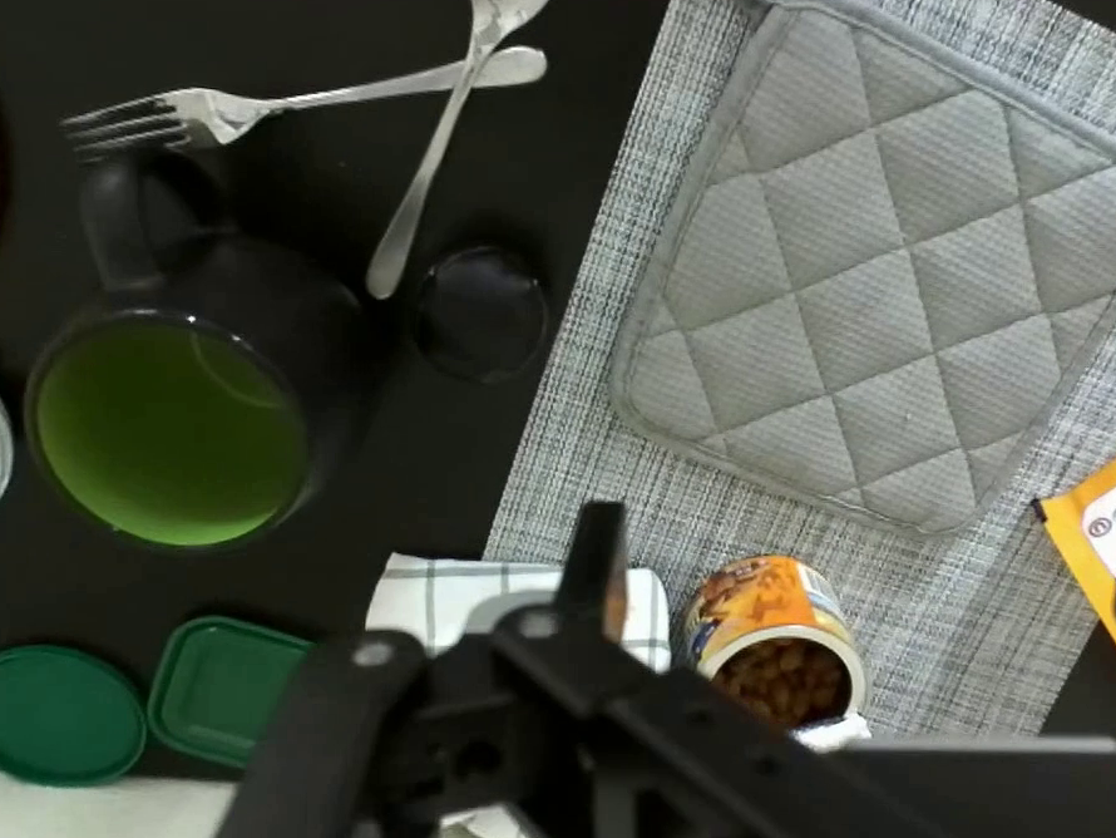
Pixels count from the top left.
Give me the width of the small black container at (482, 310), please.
52 mm
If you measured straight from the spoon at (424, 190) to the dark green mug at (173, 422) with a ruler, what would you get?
133 mm
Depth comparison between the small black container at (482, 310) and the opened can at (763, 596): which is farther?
The opened can
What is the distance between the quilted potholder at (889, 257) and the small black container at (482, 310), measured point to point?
176 mm
